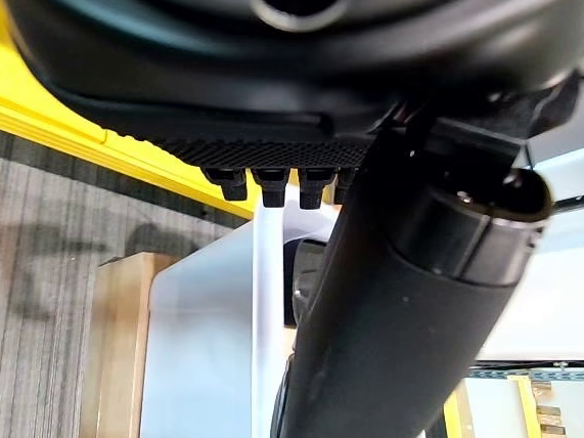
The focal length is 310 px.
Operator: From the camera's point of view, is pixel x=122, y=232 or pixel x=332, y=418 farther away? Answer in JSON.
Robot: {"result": "pixel x=122, y=232"}
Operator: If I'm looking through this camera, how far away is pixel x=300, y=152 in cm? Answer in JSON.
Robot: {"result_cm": 9.6}
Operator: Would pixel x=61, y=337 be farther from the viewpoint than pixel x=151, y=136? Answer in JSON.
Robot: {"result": true}
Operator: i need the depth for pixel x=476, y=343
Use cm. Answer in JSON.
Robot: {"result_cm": 5.9}
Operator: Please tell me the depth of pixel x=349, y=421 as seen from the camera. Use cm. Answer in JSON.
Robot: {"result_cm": 6.9}
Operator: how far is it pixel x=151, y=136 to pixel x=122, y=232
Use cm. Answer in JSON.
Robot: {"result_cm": 72.7}
